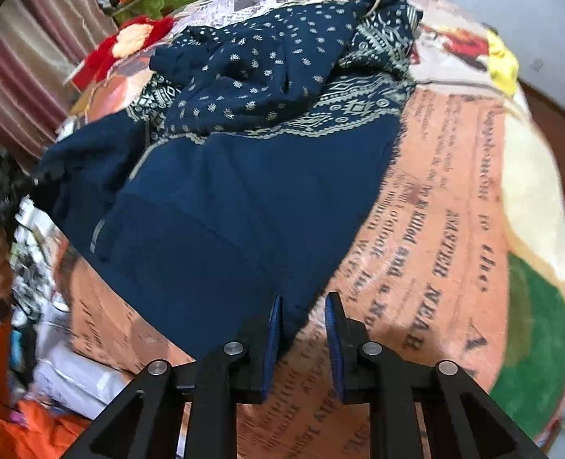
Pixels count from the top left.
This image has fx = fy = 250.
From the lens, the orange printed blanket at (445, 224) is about 13.7 centimeters away.
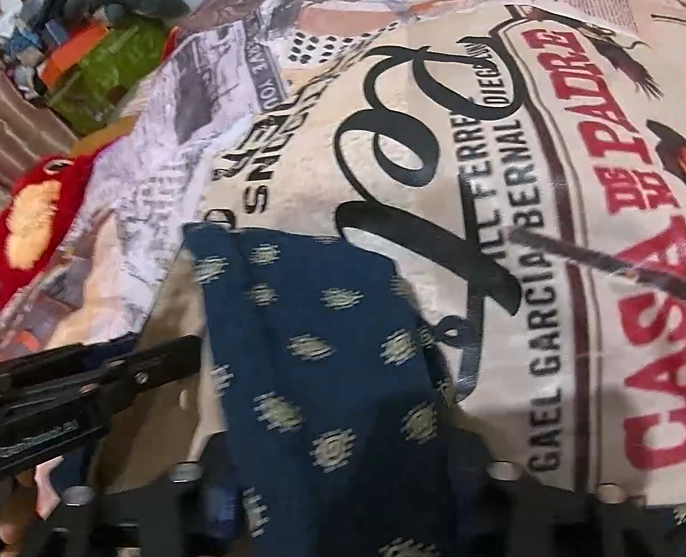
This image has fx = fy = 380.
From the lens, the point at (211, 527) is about 6.7 centimeters away.
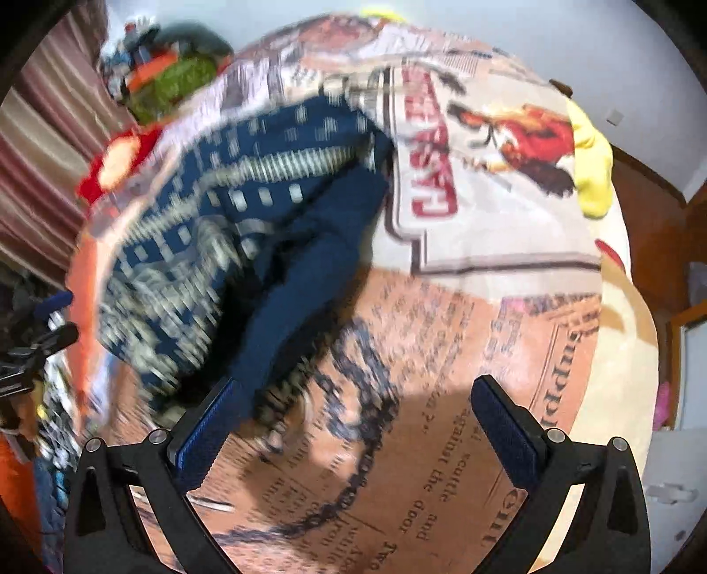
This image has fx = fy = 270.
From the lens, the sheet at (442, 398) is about 14.7 centimeters away.
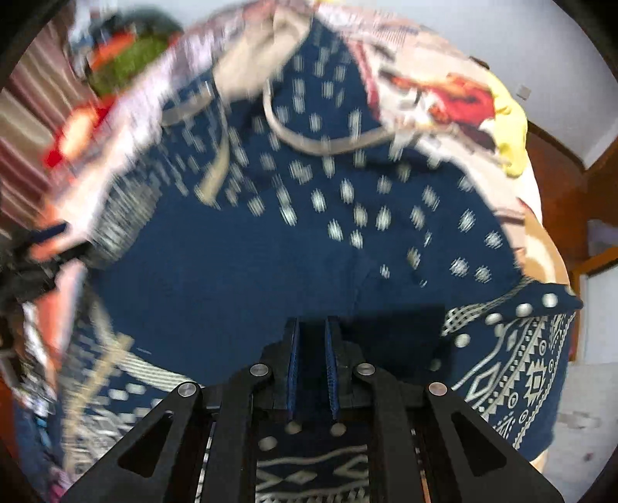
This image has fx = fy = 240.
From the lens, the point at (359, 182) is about 15.9 centimeters away.
